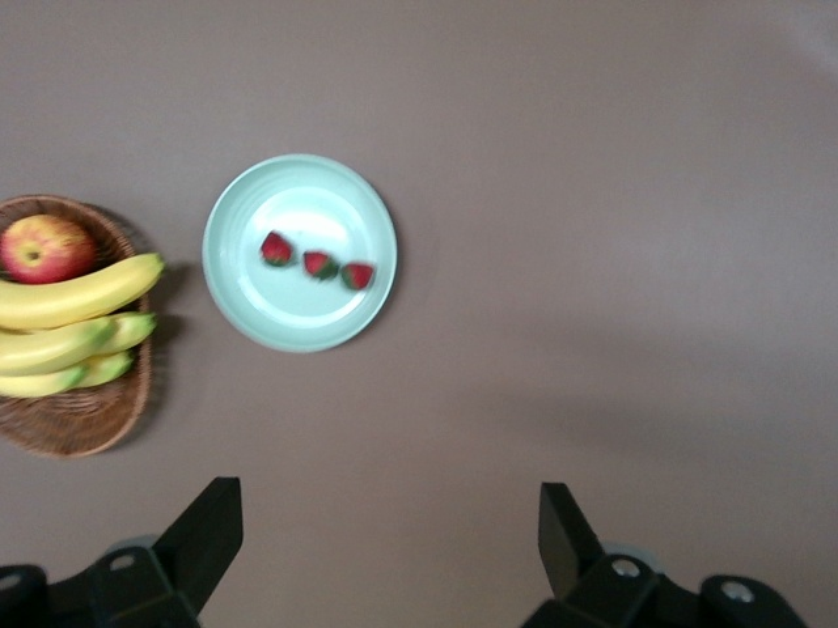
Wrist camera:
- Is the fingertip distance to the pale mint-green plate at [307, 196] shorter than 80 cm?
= yes
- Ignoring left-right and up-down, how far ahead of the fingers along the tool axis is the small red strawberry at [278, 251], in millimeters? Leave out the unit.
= 355
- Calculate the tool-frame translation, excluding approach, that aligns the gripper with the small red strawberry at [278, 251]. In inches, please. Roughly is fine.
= left 5, up 4
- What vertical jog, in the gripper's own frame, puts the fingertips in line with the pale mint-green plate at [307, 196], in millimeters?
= up 158
